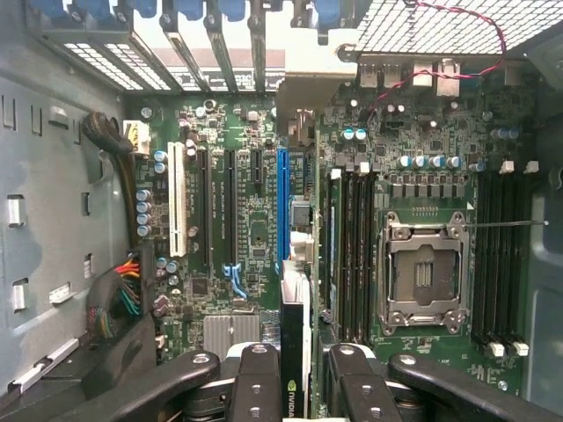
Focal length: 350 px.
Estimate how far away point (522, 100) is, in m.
0.277
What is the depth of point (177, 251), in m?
0.261
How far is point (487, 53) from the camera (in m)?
0.238
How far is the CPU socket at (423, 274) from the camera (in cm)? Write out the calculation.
Physical size ≈ 8.4 cm
Edge pixels: (423, 224), (423, 325)
Size in pixels = 325 - 224 = 101 px
Distance = focal length · physical size / size in pixels = 350 · 8.4 / 101 = 29.1 cm
